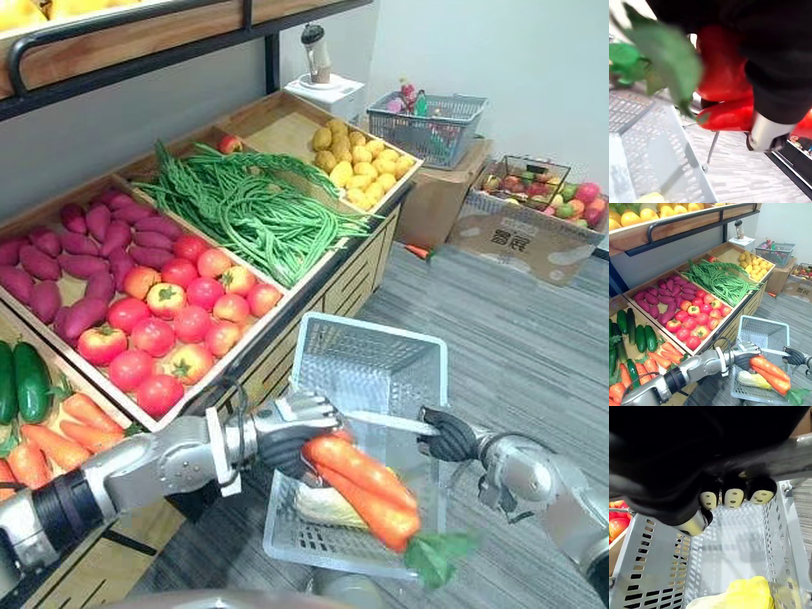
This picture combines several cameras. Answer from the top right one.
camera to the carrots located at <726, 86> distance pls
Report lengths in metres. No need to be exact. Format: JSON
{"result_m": 0.09}
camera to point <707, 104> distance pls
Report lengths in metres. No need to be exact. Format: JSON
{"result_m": 0.11}
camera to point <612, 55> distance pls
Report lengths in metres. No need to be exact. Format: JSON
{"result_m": 0.14}
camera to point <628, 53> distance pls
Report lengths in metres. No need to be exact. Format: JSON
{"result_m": 0.14}
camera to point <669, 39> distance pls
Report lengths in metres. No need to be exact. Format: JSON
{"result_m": 0.07}
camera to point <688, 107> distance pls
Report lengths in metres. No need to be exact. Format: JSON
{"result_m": 0.10}
